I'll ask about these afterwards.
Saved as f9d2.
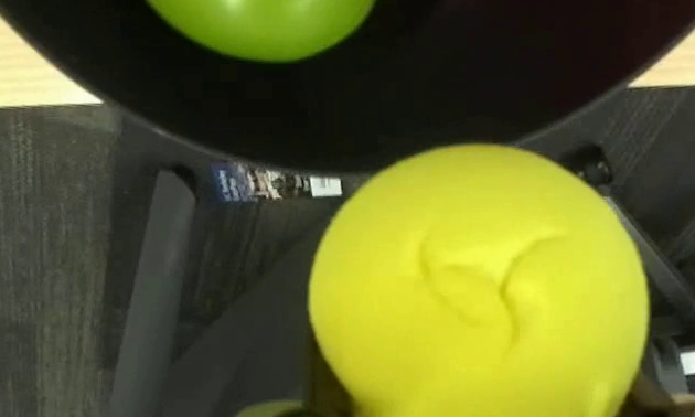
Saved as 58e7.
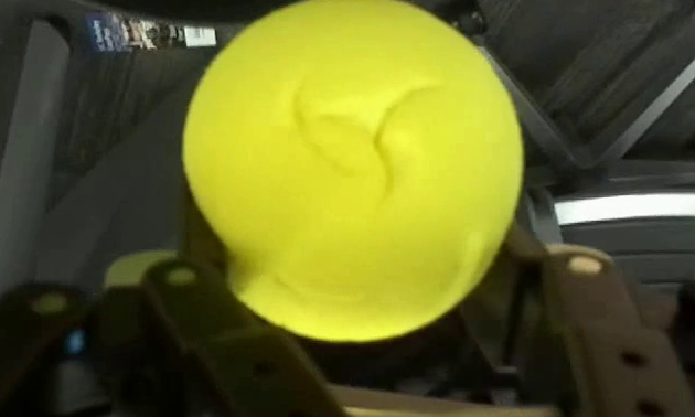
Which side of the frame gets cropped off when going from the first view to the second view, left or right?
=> left
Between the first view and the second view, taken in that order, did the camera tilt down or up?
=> down
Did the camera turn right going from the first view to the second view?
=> yes
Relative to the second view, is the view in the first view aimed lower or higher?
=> higher
